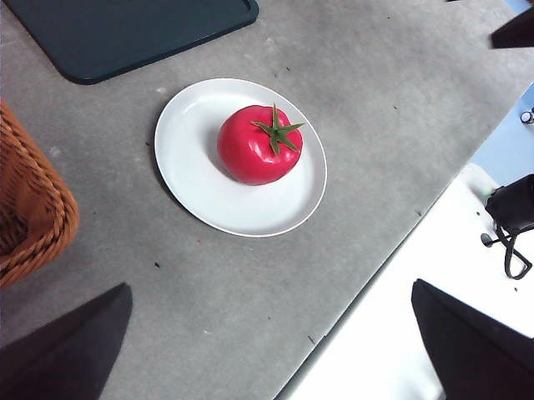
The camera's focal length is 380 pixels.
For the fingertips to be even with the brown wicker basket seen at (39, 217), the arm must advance fifteen centimetres.
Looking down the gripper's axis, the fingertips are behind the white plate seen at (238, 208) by twenty-five centimetres.
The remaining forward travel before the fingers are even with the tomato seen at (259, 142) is twenty-five centimetres.
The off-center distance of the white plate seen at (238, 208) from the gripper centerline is four centimetres left.
